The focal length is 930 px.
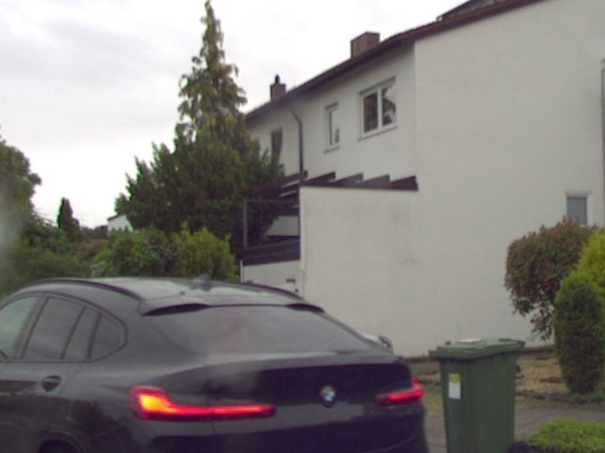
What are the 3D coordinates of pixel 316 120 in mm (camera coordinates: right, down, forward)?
(428, -2970, 27305)

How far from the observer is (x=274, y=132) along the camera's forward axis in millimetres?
30222

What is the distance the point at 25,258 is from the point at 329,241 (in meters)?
13.6

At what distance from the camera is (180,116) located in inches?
1101

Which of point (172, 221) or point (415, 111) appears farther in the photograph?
point (172, 221)

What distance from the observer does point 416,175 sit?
73.0 feet

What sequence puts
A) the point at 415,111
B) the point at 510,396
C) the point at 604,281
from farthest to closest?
1. the point at 415,111
2. the point at 604,281
3. the point at 510,396

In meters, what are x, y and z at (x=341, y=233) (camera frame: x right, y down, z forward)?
(0.90, 0.15, 21.20)

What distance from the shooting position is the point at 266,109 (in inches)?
1140

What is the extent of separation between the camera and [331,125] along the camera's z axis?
88.0ft

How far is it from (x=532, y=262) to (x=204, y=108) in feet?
45.0

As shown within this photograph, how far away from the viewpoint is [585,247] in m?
16.6

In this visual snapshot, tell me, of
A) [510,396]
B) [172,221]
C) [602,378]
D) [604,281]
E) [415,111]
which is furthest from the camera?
[172,221]

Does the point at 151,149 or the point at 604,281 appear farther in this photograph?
the point at 151,149

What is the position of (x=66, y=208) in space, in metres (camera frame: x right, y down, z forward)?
(-14.88, -1.06, 59.74)

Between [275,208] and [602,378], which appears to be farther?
[275,208]

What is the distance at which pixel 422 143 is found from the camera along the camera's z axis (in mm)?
22311

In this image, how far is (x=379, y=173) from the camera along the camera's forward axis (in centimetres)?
2388

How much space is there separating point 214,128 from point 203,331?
2390cm

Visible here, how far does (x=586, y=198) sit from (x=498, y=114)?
11.2ft

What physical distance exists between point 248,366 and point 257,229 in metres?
22.1

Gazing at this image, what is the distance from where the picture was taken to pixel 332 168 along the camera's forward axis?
2634cm

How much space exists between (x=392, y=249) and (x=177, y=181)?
634 cm
